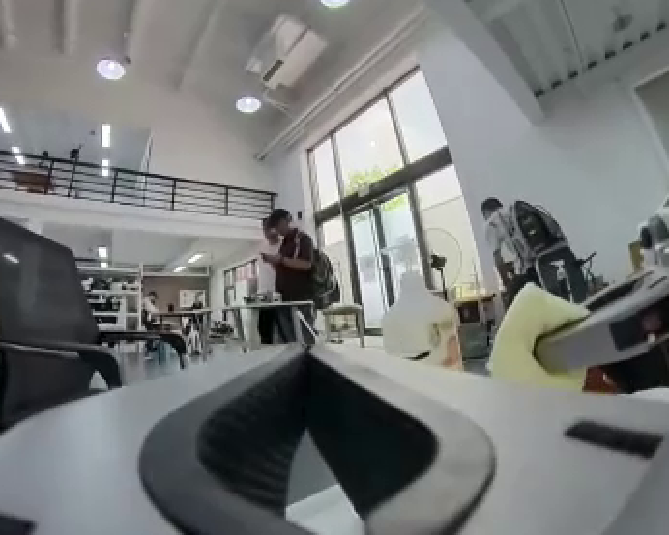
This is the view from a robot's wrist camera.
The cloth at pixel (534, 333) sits 0.19 metres from the camera.
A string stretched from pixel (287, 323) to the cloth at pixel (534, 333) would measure 2.10 metres.
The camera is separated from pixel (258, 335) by 2.42 metres.
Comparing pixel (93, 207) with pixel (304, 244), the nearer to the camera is pixel (304, 244).
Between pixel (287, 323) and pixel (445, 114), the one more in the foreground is pixel (287, 323).
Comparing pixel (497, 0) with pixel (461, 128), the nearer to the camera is pixel (497, 0).
